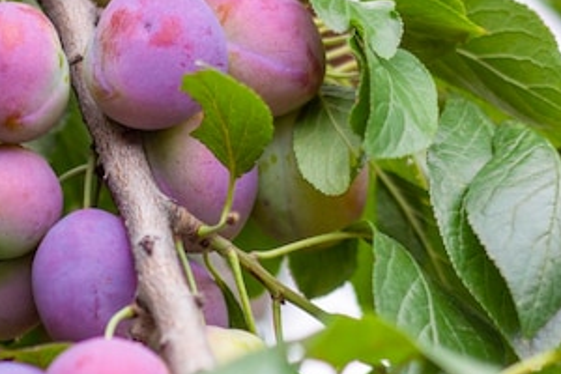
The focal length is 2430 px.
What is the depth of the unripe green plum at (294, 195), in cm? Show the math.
Endpoints: (291, 117), (291, 242)
Actual size ≈ 3.6 cm
Apparent size = 242 − 117 = 125 px
Distance from the camera = focal length × actual size ÷ apparent size = 2430 × 3.6 ÷ 125 = 70.0 cm
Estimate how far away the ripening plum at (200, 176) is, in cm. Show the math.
Endpoints: (146, 135), (242, 227)
Actual size ≈ 3.6 cm
Apparent size = √((242 − 146)² + (227 − 135)²) = 133 px
Distance from the camera = focal length × actual size ÷ apparent size = 2430 × 3.6 ÷ 133 = 65.8 cm
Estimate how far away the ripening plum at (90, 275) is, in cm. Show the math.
Endpoints: (84, 209), (84, 340)
Actual size ≈ 3.4 cm
Apparent size = 340 − 209 = 131 px
Distance from the camera = focal length × actual size ÷ apparent size = 2430 × 3.4 ÷ 131 = 63.1 cm
